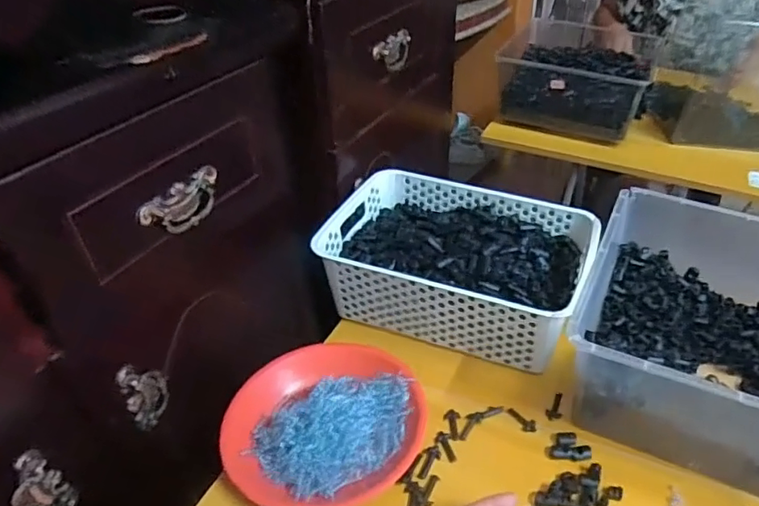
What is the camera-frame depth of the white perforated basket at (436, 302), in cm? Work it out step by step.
Edges: (315, 232), (576, 304)
Actual size across the line of sight ≈ 34.3 cm
Size in the image = √((576 - 315)² + (304 - 232)²) = 271 px
Focal length ≈ 550 px
Depth = focal length × actual size / size in the image = 550 × 34.3 / 271 = 69.6 cm
